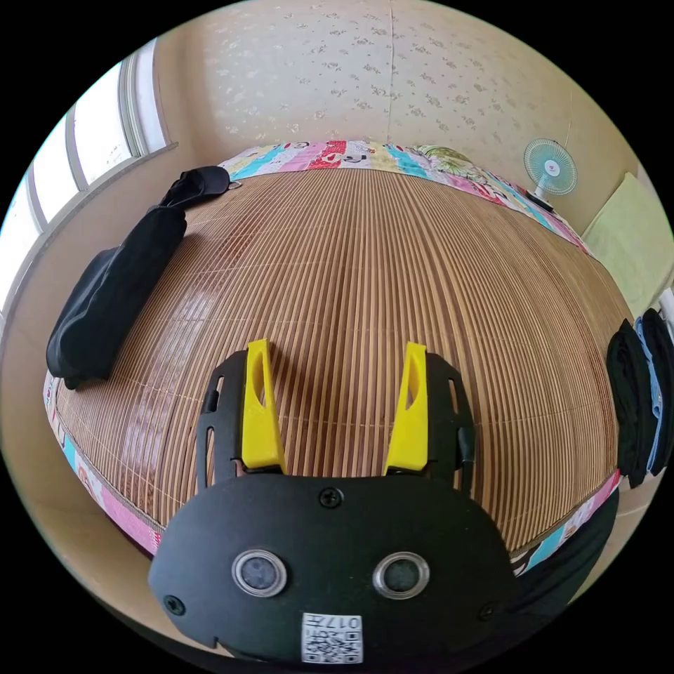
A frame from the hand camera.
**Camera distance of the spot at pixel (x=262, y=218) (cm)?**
39.9

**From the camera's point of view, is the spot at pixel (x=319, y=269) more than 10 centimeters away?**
Yes.

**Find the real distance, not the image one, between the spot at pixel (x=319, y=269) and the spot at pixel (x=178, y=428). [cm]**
29.1

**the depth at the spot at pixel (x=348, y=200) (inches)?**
17.2

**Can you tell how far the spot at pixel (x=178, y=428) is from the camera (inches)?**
6.8

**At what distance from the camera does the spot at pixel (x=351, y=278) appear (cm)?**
28.6

